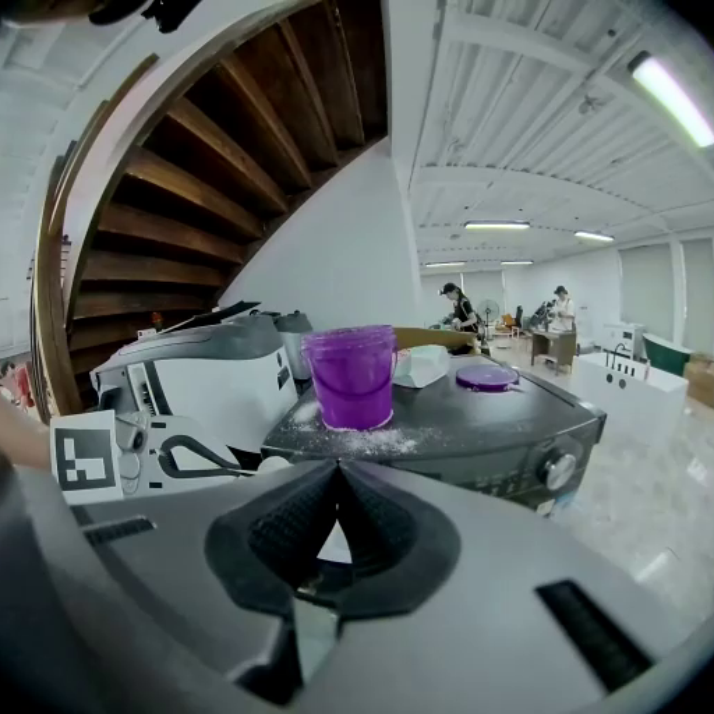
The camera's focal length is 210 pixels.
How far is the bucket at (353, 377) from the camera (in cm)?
35.3
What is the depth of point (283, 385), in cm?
72.8
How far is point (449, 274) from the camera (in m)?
4.650
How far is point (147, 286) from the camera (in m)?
1.091
